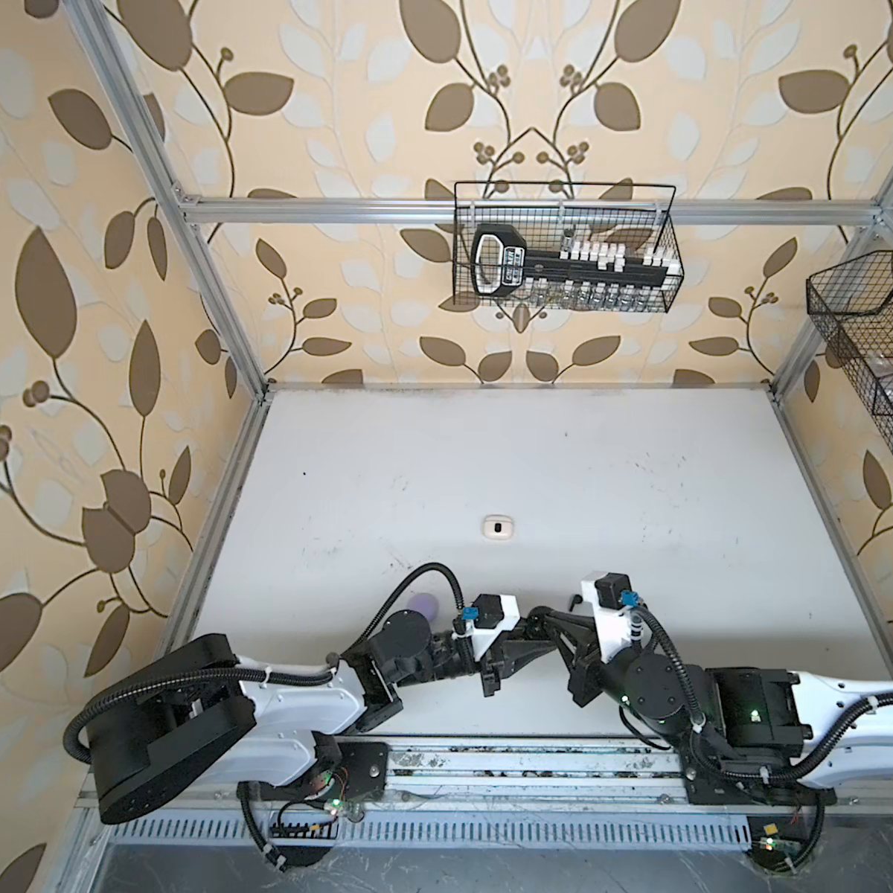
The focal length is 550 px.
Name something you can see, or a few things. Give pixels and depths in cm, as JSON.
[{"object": "black tool with white parts", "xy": [501, 266], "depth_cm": 85.7}]
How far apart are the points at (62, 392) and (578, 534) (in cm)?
80.1
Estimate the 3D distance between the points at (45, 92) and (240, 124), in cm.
24.0
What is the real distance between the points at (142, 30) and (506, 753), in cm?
113.3
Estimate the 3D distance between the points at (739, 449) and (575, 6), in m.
0.82
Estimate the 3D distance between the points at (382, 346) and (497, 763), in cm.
81.2
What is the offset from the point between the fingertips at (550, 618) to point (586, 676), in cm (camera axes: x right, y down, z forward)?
2.7, 3.0, -10.3
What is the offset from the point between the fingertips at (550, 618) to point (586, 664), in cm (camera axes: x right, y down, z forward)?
2.6, 1.5, -10.8
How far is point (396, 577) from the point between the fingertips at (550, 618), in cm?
20.5
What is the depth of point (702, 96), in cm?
80.7
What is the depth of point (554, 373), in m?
1.24
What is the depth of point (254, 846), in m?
0.70
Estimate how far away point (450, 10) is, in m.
0.74
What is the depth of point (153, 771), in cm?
42.0
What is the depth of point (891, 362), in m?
0.84
